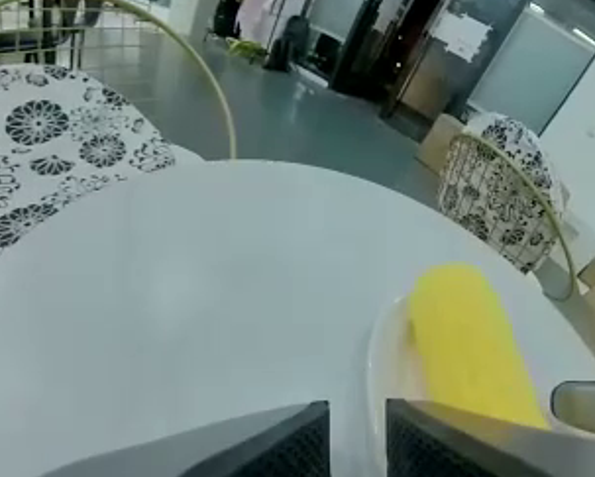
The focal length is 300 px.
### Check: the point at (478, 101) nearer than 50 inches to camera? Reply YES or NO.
NO

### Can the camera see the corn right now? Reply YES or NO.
YES

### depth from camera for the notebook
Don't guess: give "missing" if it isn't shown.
missing

